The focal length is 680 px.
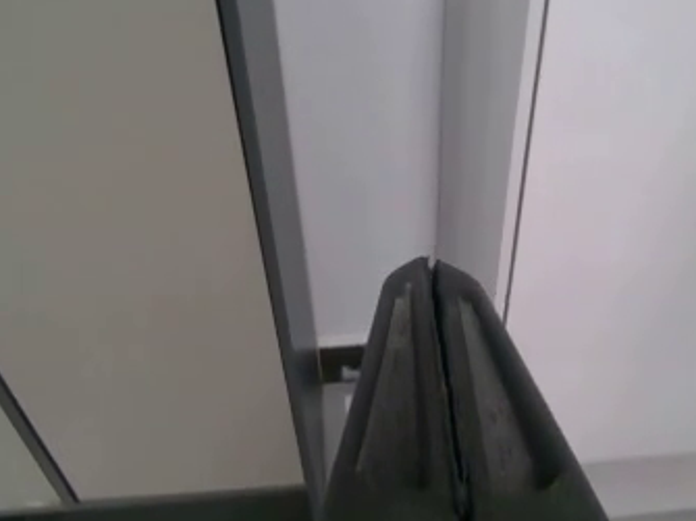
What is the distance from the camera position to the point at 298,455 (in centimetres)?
62.9

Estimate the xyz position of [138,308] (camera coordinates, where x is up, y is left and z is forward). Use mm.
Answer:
(-36, 153, 503)

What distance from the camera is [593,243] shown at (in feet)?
1.610

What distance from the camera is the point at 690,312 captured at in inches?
21.29

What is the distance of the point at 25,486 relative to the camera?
628 millimetres

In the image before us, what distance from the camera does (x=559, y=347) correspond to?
557 mm

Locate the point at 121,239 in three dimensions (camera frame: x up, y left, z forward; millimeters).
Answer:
(13, 152, 466)

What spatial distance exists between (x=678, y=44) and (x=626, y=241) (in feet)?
0.476

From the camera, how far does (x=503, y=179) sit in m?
0.467

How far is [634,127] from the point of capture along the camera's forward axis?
435 mm

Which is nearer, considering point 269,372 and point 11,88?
point 11,88

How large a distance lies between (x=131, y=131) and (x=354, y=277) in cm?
44.4

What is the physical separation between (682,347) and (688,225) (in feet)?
0.445

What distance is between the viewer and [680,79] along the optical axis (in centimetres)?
41.6

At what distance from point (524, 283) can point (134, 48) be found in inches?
12.23

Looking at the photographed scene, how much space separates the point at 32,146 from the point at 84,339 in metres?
0.160

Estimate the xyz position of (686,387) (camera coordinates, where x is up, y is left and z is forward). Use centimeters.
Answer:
(-11.6, -31.0, 59.8)

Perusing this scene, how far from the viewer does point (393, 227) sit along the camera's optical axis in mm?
789

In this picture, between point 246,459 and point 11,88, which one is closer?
point 11,88

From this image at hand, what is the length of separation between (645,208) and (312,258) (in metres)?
0.423
